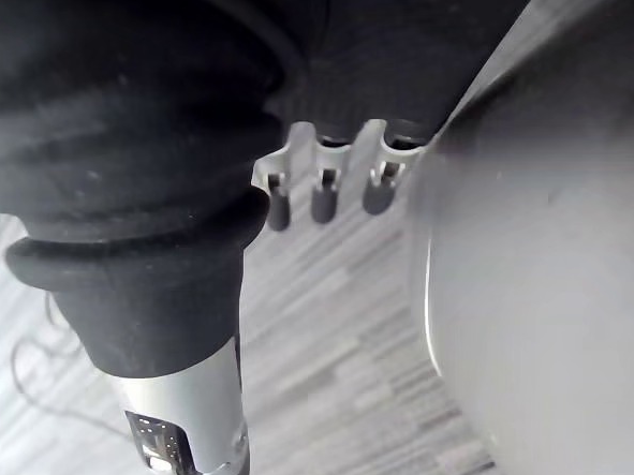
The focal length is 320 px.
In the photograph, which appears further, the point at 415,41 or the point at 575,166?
the point at 575,166

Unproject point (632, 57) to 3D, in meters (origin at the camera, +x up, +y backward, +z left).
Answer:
(0.057, -0.108, -0.100)

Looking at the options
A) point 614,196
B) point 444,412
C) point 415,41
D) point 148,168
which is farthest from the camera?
point 444,412

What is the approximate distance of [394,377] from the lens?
2.025 feet

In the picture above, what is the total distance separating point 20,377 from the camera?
3.320 ft

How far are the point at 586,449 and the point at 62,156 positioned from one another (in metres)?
0.166

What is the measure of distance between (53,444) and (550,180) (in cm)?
136.9

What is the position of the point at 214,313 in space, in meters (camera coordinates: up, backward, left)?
(-0.014, -0.059, 0.019)

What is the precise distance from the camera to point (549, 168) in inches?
4.81

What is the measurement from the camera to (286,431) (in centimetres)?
68.8

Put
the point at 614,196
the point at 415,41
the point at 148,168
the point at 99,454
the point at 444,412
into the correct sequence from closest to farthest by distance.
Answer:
1. the point at 148,168
2. the point at 415,41
3. the point at 614,196
4. the point at 444,412
5. the point at 99,454

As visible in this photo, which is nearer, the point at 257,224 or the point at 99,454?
the point at 257,224

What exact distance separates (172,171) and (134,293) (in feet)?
0.068

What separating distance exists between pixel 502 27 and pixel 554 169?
0.073 metres

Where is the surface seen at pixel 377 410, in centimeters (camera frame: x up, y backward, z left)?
(-33.6, -62.5, -11.6)

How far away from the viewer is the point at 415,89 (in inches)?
3.17

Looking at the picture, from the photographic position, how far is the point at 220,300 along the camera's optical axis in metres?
0.060

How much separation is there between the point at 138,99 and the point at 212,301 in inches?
1.36

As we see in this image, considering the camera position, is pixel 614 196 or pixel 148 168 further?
pixel 614 196

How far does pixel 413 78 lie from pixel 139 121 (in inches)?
2.42

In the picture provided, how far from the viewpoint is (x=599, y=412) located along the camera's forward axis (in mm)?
107

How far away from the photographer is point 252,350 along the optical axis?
73.1 centimetres

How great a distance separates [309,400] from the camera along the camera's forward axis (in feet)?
2.209
